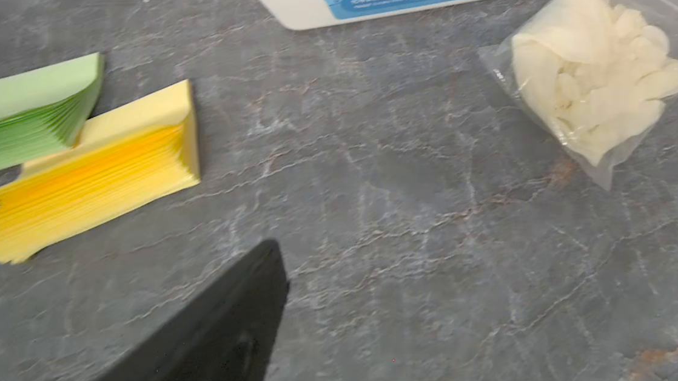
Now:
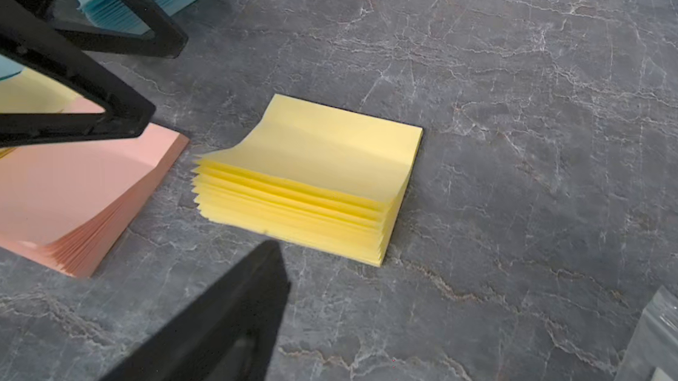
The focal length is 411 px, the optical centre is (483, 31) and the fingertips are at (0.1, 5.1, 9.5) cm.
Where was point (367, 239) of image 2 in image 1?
out of view
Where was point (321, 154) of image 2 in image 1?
out of view
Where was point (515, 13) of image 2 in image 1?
[191, 219]
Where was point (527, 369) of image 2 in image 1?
out of view
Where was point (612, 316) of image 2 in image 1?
out of view
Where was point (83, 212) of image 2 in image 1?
out of view
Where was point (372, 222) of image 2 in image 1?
out of view
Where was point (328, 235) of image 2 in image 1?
out of view
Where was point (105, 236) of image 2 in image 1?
out of view
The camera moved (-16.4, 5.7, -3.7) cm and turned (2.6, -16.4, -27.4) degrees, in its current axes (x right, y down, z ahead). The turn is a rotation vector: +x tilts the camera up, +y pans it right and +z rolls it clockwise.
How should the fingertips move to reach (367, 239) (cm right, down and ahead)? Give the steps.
Same point in image 1: out of view, so can't triangulate
Depth by eye ~ 21.5 cm
Right of the camera ~ -6.1 cm
Down from the camera ~ 10.2 cm
Offset = (right, down, depth) - fingertips = (-6.1, 10.2, 21.5) - (0.1, 5.1, 9.5) = (-6.2, 5.1, 12.0) cm
Between the fingers? no
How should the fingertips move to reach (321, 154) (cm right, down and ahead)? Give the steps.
Same point in image 1: out of view, so can't triangulate
Depth by eye ~ 26.2 cm
Right of the camera ~ -10.4 cm
Down from the camera ~ 7.3 cm
Offset = (right, down, depth) - fingertips = (-10.4, 7.3, 26.2) - (0.1, 5.1, 9.5) = (-10.5, 2.2, 16.7) cm
Between the fingers? no
